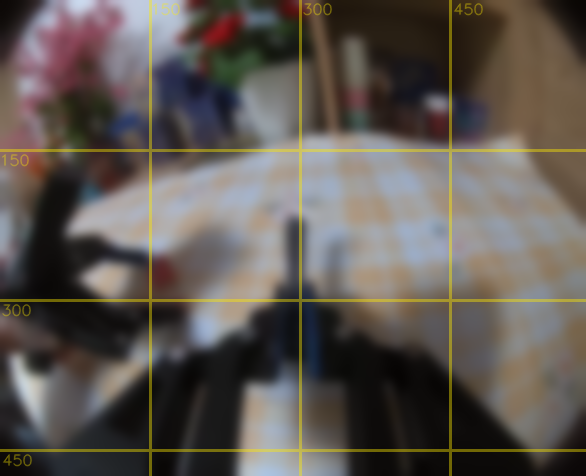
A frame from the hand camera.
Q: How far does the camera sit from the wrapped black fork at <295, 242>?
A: 141 millimetres
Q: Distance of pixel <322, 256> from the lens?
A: 194 millimetres
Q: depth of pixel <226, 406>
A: 44 millimetres
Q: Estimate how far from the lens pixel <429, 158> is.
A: 299 millimetres
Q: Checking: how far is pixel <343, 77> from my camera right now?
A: 330 millimetres
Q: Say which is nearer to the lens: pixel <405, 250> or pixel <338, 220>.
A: pixel <405, 250>
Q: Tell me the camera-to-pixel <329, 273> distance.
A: 179 millimetres
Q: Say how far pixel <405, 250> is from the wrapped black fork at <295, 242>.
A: 107 millimetres
